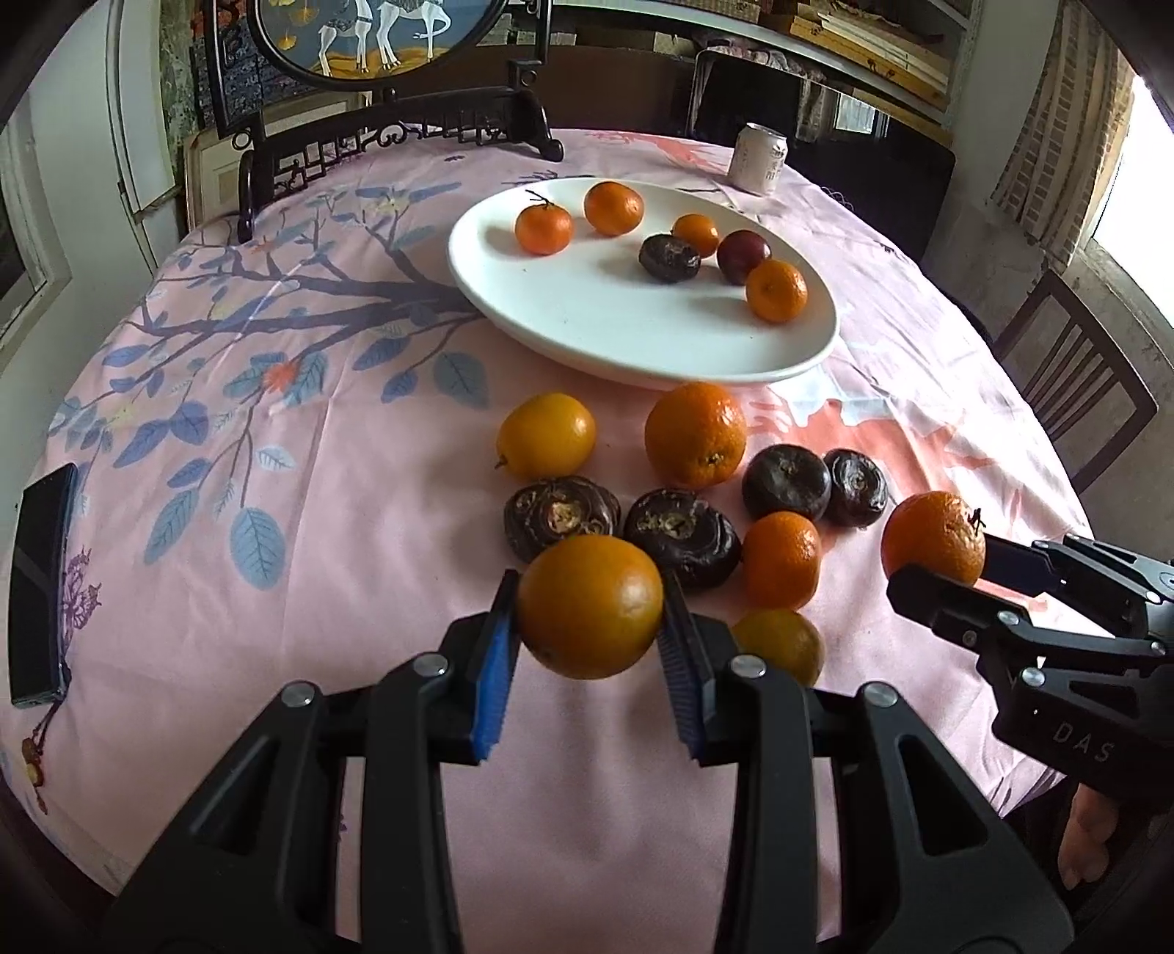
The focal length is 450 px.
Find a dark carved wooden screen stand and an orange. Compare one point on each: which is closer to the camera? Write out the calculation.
Dark carved wooden screen stand: pixel (279, 164), depth ≈ 33.5 cm
Orange: pixel (593, 594), depth ≈ 9.5 cm
Depths: 9.5 < 33.5
Closer: orange
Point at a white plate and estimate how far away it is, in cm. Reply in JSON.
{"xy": [585, 306], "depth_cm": 25.8}
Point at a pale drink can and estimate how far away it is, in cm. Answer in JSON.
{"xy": [760, 153], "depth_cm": 42.0}
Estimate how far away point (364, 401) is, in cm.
20.7
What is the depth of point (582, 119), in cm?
92.6
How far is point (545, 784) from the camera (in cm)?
11.9
